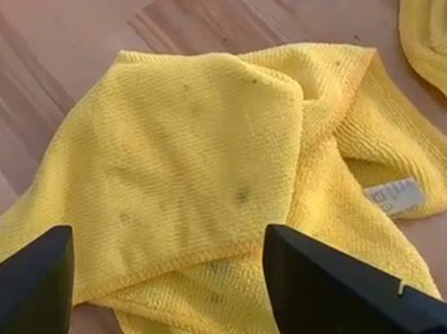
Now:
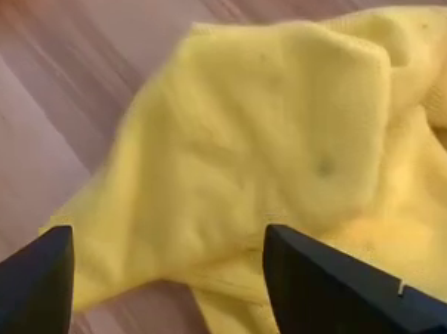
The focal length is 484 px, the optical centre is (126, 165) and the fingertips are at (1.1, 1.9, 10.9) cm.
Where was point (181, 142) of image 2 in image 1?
[106, 166]
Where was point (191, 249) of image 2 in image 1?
[115, 272]
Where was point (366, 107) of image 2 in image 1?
[281, 137]
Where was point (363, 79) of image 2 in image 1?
[278, 110]
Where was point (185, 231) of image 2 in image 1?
[110, 254]
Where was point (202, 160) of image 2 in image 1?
[126, 184]
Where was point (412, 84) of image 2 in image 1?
[324, 117]
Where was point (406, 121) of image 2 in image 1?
[319, 151]
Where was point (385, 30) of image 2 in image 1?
[300, 65]
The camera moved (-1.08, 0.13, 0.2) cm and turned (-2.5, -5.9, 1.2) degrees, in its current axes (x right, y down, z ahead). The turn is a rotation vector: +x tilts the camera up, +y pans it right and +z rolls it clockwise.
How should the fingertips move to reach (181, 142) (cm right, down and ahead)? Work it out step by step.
In image 1: (106, 166)
Lens distortion: small
Without the rotation = (106, 166) rotated by (2.5, 5.9, -1.2) degrees = (156, 145)
Shift in x = 156 - 181 = -25 px
Pixels from centre = 156 - 126 = 30 px
Depth = (focal length * move right - pixels from centre * move ahead) / shift = (484 * (-1.08) - 30 * 0.2) / (-25) = (-522.72 - 6) / (-25) = -528.72 / (-25) = 21.1 cm
Right of the camera = (x - centre x) * depth / focal length = (181 - 126) * 21.1 / 484 = 2.4 cm
Down from the camera = (y - centre y) * depth / focal length = (142 - 165) * 21.1 / 484 = -1.0 cm
Offset = (right, down, depth) - fingertips = (2.4, -1.0, 21.1) - (1.1, 1.9, 10.9) = (1.3, -2.9, 10.2) cm
Between the fingers? no
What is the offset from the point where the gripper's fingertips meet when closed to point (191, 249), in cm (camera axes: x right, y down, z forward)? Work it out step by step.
In image 1: (115, 272)
Lens distortion: small
Without the rotation = (115, 272) rotated by (2.5, 5.9, -1.2) degrees = (167, 250)
Shift in x = 167 - 191 = -24 px
Pixels from centre = 167 - 126 = 41 px
Depth = (focal length * move right - pixels from centre * move ahead) / shift = (484 * (-1.08) - 41 * 0.2) / (-24) = (-522.72 - 8.2) / (-24) = -530.92 / (-24) = 22.1 cm
Right of the camera = (x - centre x) * depth / focal length = (191 - 126) * 22.1 / 484 = 3.0 cm
Down from the camera = (y - centre y) * depth / focal length = (249 - 165) * 22.1 / 484 = 3.8 cm
Offset = (right, down, depth) - fingertips = (3.0, 3.8, 22.1) - (1.1, 1.9, 10.9) = (1.9, 1.9, 11.2) cm
Between the fingers? no
